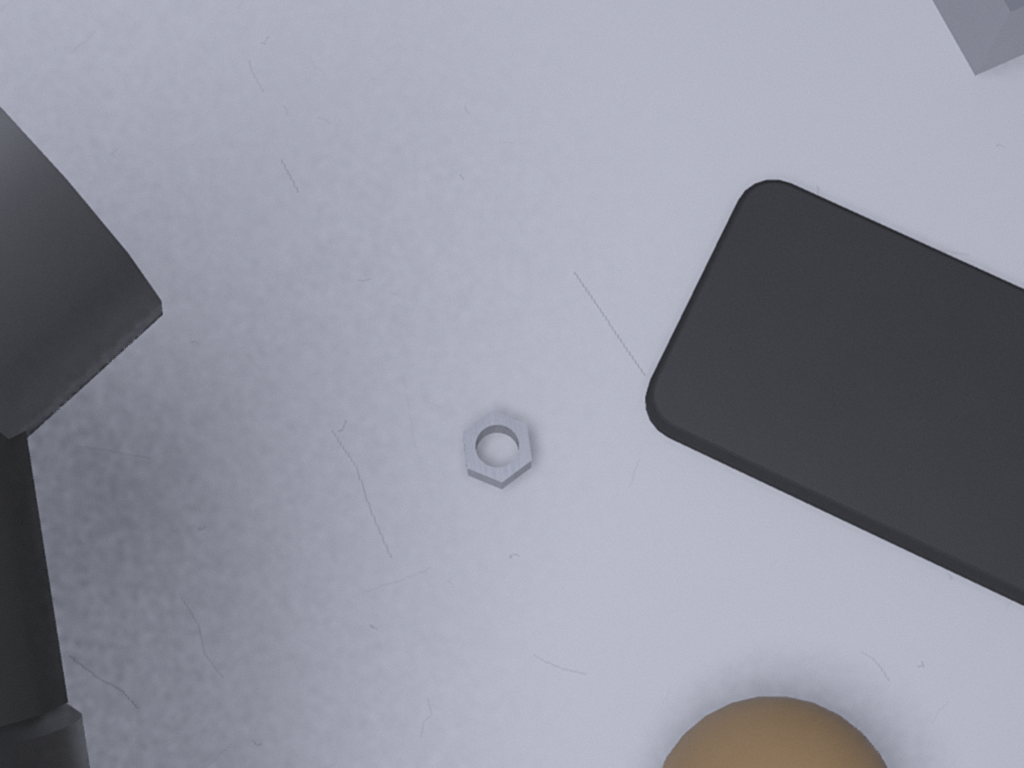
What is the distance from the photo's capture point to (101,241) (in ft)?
1.03

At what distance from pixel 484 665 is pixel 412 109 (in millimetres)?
147

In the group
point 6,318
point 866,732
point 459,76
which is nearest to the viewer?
point 6,318

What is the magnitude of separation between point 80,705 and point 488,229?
0.515 feet

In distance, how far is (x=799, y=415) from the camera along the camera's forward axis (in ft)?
1.64

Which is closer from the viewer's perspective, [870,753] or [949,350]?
[870,753]

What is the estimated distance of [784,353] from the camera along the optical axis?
50.4 centimetres

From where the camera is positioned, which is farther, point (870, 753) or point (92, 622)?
point (92, 622)

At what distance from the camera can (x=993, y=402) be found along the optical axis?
50.1cm

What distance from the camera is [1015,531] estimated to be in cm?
49.2

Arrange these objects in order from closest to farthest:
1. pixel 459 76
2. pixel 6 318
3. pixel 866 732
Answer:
pixel 6 318 < pixel 866 732 < pixel 459 76

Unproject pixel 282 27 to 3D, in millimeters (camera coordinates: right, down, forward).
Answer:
(-61, -95, 535)

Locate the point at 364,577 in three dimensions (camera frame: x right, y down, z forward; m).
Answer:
(-0.036, 0.048, 0.497)

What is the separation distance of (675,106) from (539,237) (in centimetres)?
5.1

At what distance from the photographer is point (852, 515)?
1.621 ft

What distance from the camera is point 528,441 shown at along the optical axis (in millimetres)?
497

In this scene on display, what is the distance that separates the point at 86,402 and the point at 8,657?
19.6 centimetres

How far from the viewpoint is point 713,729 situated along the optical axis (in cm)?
44.6

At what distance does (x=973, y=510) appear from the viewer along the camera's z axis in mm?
494

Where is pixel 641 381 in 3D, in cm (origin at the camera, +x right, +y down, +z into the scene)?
(3.3, -0.1, 51.0)

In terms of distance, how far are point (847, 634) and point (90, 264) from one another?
24.5 cm

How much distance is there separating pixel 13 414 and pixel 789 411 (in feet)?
0.76
